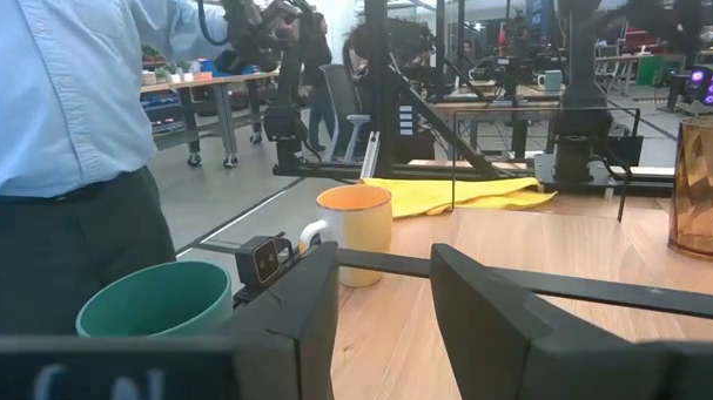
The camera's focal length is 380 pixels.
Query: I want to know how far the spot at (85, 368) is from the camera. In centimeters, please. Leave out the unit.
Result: 3.4
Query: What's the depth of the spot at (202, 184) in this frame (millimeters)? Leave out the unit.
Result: 3943
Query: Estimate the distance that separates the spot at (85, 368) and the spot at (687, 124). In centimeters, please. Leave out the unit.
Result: 58.7
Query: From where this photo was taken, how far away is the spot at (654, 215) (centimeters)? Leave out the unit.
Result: 56.7
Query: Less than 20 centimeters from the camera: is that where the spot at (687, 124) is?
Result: No
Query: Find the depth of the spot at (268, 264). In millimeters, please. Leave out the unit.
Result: 451
